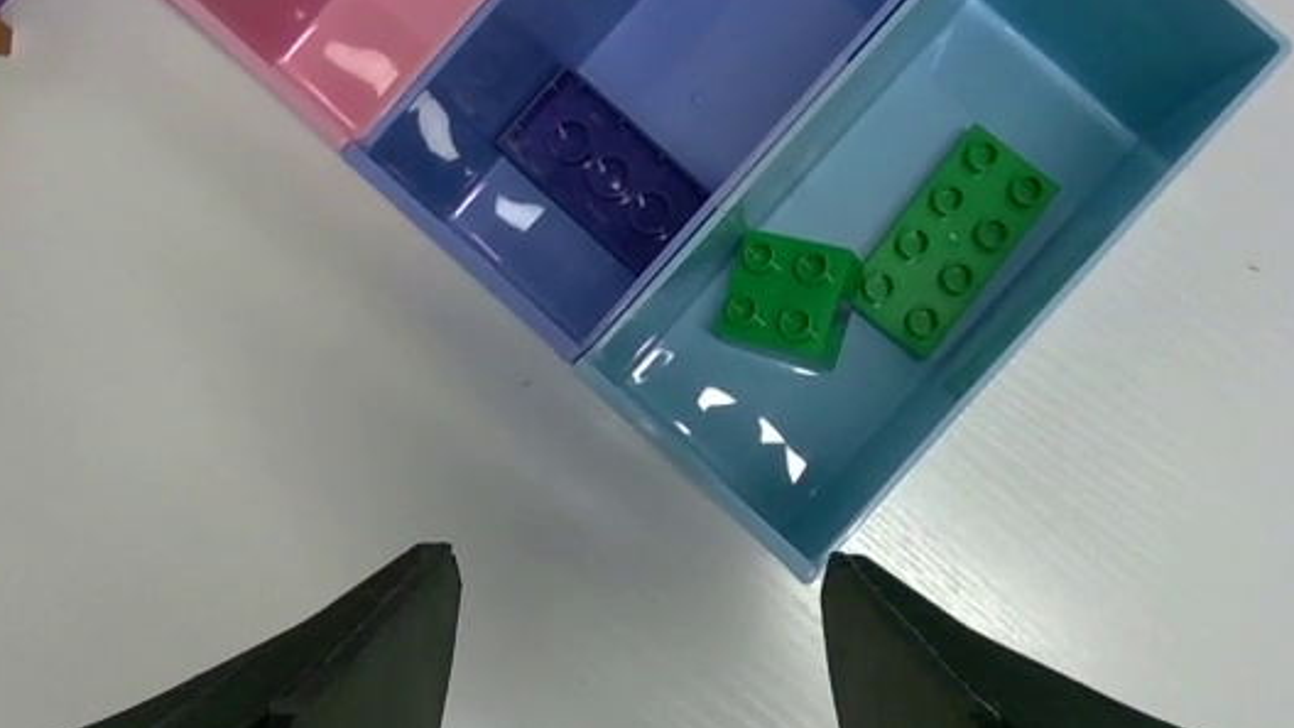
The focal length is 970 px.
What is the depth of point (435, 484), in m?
0.298
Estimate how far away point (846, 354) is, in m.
0.288
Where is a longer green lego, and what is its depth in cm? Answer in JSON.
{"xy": [957, 243], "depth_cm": 27.7}
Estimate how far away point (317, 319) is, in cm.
30.0
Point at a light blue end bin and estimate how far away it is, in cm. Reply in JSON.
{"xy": [1123, 60], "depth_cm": 26.0}
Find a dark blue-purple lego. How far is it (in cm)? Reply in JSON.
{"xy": [604, 170], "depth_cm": 28.5}
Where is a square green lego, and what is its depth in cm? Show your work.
Pixel: (787, 295)
Edges: (728, 283), (845, 313)
Size in pixels = √((845 - 728)² + (313 - 283)²) = 121 px
True size ≈ 3.3 cm
Depth = focal length × true size / size in pixels = 970 × 3.3 / 121 = 26.5 cm
